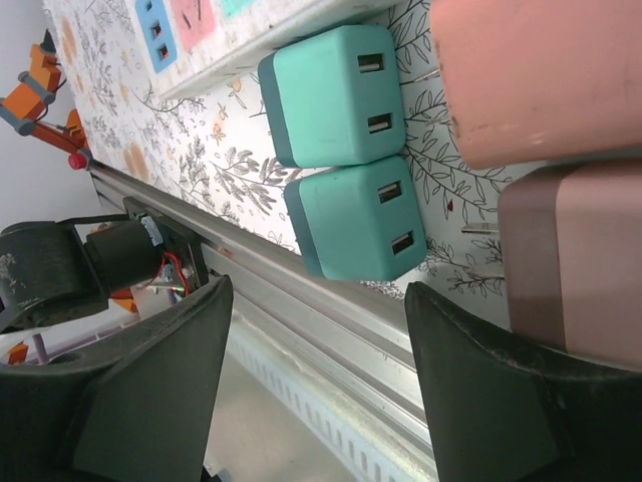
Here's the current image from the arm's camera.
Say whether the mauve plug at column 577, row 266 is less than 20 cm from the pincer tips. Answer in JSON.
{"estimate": true}
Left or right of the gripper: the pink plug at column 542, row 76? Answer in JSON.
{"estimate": "right"}
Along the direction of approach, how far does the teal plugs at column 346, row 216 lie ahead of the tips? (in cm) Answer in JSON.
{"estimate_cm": 1.0}
